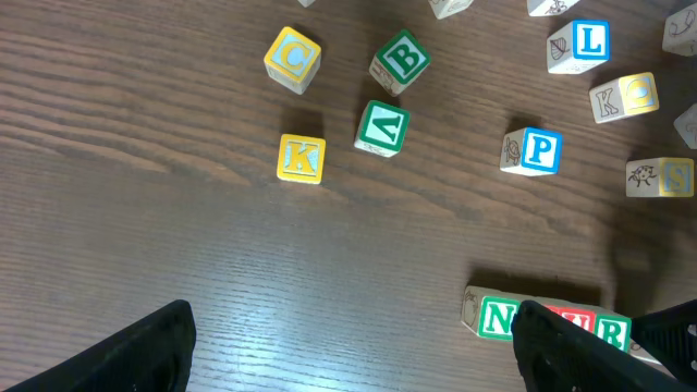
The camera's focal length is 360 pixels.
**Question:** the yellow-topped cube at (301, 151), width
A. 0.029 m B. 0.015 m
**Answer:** A

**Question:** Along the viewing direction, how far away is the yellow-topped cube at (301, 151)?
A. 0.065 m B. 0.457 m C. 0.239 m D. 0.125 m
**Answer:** C

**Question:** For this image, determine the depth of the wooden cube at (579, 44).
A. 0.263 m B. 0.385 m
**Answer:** A

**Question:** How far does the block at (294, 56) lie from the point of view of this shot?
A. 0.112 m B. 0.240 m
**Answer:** B

